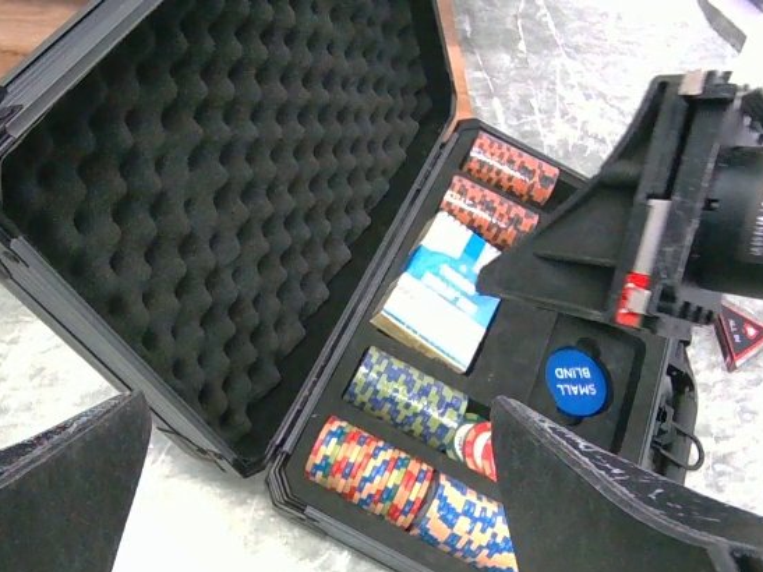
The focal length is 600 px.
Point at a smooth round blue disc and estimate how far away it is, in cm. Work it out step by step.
Pixel: (575, 377)
Edges: (560, 349), (593, 415)
Apparent span = sqrt((593 - 560)^2 + (415 - 349)^2) = 74 px
Real span ≈ 5.0 cm
Distance from the camera = focal length * real span / apparent span = 600 * 5.0 / 74 = 40.5 cm
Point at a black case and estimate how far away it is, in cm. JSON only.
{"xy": [189, 180], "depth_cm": 28.3}
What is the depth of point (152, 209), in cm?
26.8
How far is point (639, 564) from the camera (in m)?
0.076
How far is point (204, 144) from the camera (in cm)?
28.7
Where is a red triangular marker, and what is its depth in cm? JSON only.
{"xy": [744, 334], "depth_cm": 50.2}
